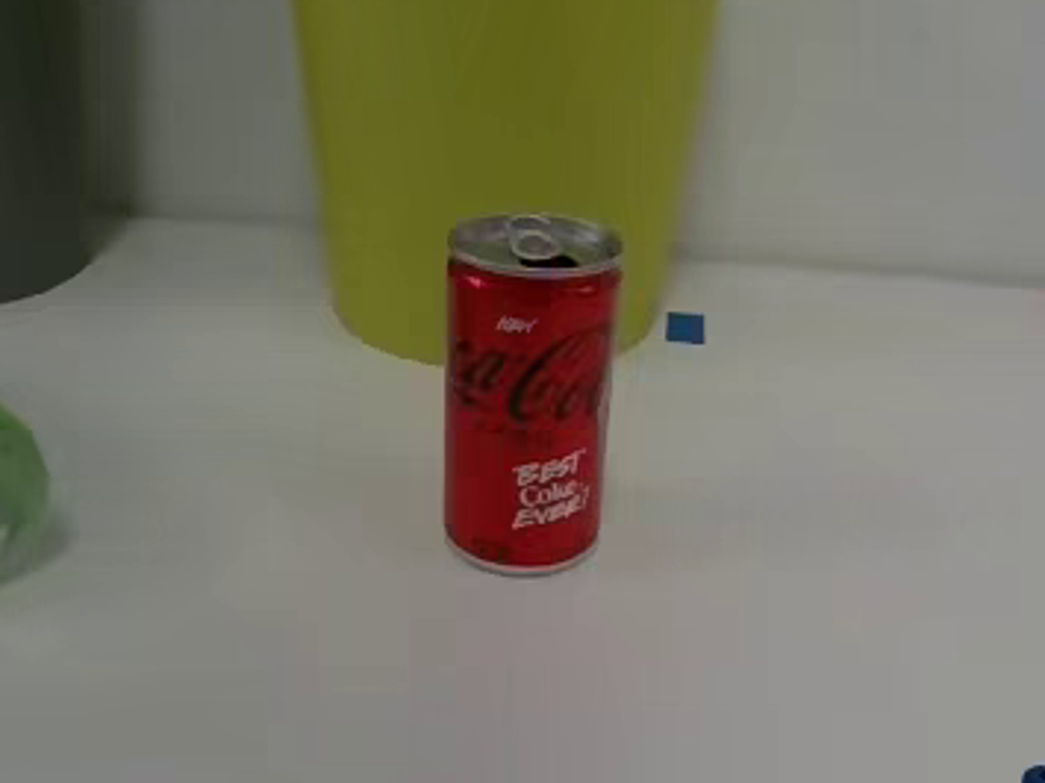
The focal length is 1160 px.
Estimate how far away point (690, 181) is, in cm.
64.4
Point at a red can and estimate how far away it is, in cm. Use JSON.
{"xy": [531, 322], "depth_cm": 32.6}
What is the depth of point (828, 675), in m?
0.341
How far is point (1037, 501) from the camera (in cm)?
44.2
